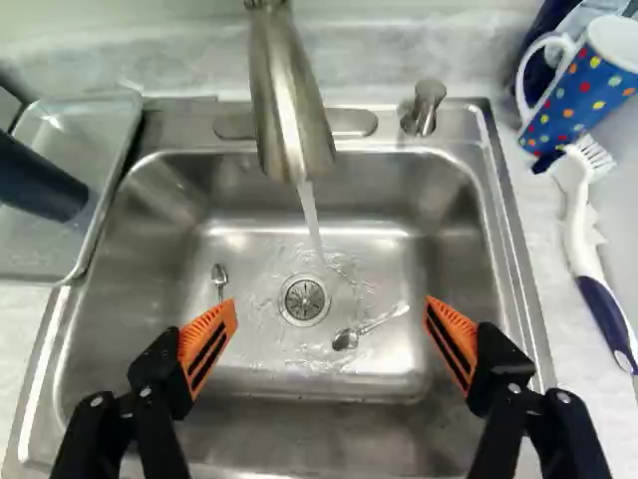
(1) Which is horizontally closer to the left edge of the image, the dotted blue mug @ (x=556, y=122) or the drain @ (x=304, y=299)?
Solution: the drain
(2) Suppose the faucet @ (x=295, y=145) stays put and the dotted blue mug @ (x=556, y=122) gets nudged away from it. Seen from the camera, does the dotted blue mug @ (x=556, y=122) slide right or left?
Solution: right
